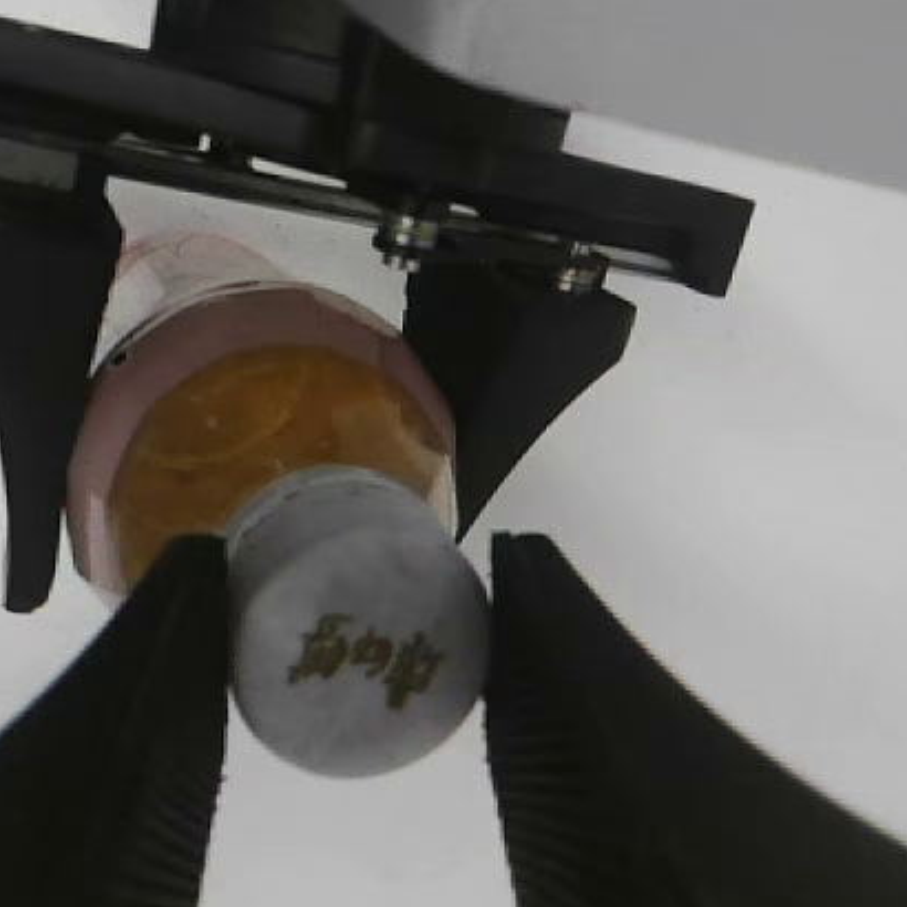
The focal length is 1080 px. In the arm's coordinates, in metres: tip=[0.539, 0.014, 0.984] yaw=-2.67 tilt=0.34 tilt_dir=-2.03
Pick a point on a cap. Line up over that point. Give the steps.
Cap: at (361, 655)
Where the gripper would land: (361, 622)
Error right in the picture ≈ -0.003 m
Error up in the picture ≈ 0.000 m
Picture right, in the arm's axes = (cos(yaw), sin(yaw)) = (cos(-2.67), sin(-2.67)) = (-0.891, -0.454)
Picture up, in the arm's axes = (-sin(yaw), cos(yaw)) = (0.454, -0.891)
Move = error right × picture right + error up × picture up = -0.003 × (-0.891, -0.454) + 0.000 × (0.454, -0.891) = (0.003, 0.001) m
Goal = tip + move = (0.539, 0.014) + (0.003, 0.001) = (0.542, 0.015) m
Distance to move = √(0.003² + 0.001²) = 0.003 m
Lined up to begin with (within 0.02 m)? 0.003 < 0.02, so yes
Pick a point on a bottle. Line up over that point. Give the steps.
Bottle: at (240, 434)
Where the gripper would land: (361, 622)
Error right in the picture ≈ -0.007 m
Error up in the picture ≈ 0.014 m
Picture right, in the arm's axes = (cos(yaw), sin(yaw)) = (cos(-2.67), sin(-2.67)) = (-0.891, -0.454)
Picture up, in the arm's axes = (-sin(yaw), cos(yaw)) = (0.454, -0.891)
Move = error right × picture right + error up × picture up = -0.007 × (-0.891, -0.454) + 0.014 × (0.454, -0.891) = (0.013, -0.009) m
Goal = tip + move = (0.539, 0.014) + (0.013, -0.009) = (0.552, 0.005) m
Distance to move = √(0.013² + (-0.009)²) = 0.016 m
Lined up to begin with (within 0.02 m)? 0.016 < 0.02, so yes
